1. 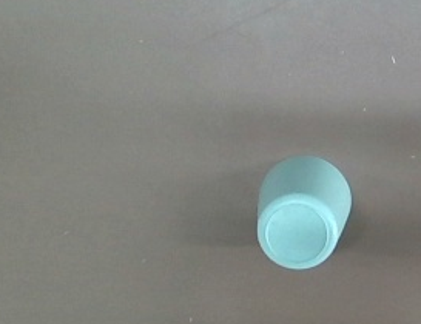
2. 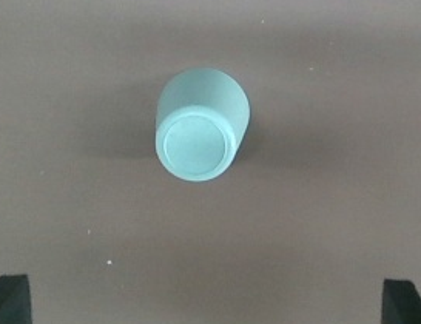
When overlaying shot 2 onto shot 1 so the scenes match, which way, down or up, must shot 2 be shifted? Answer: Down
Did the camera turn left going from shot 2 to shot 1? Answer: Yes
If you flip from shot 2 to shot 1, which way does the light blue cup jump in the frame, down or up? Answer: Down
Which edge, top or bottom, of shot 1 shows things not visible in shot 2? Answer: Top
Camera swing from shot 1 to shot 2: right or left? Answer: Right
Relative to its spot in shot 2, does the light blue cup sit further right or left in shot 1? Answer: Right
